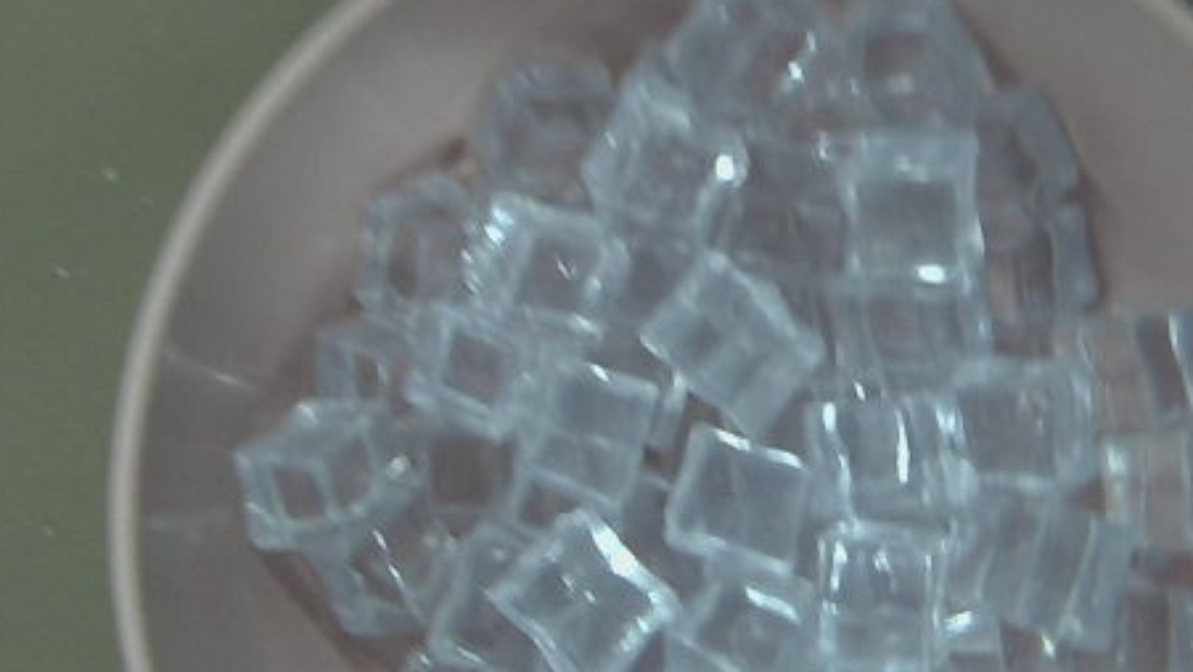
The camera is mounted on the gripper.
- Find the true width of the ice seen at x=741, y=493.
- 24 millimeters
